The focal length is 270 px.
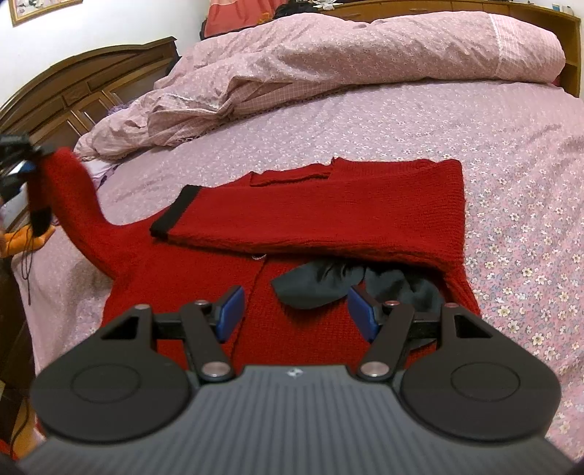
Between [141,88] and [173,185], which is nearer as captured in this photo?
[173,185]

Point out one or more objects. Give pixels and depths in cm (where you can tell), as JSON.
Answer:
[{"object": "raised sleeve", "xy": [72, 197]}, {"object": "crumpled pink quilt", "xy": [328, 62], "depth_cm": 59.3}, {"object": "floral sheet", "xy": [511, 182], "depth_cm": 25.6}, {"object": "red knit sweater", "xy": [314, 215], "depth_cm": 30.8}, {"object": "dark cloth", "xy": [321, 284], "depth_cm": 23.7}]

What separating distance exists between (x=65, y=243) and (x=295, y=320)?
667mm

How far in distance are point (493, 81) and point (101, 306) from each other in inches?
38.05

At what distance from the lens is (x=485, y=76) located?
1.657 ft

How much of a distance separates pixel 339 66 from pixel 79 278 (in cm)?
74.8

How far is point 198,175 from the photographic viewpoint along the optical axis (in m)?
0.527

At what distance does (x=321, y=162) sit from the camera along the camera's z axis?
419 millimetres

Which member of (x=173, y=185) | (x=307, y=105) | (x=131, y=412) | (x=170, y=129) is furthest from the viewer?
(x=170, y=129)

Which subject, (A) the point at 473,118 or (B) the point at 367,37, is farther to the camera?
(B) the point at 367,37

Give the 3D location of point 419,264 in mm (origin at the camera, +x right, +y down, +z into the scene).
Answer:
(103, 31, 208)

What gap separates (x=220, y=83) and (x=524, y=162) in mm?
775

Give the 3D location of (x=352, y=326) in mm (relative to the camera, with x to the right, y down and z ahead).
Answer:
(45, 80, 203)

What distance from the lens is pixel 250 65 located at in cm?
63.1

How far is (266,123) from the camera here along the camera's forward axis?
62.5cm

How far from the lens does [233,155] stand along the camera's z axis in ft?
1.816

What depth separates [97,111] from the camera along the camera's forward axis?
113.5 centimetres

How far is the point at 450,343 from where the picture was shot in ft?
0.199
